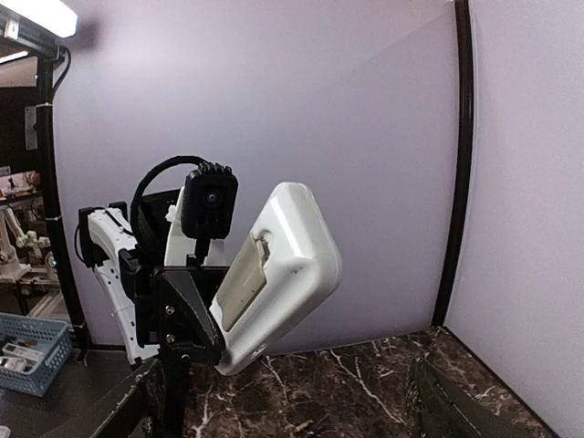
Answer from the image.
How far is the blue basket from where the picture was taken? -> By my estimate, the blue basket is 0.579 metres from the camera.
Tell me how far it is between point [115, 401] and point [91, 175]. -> The Euclidean distance from point [115, 401] to point [91, 175] measures 0.657 metres.
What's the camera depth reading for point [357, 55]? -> Seen from the camera, point [357, 55] lies at a depth of 0.623 metres.
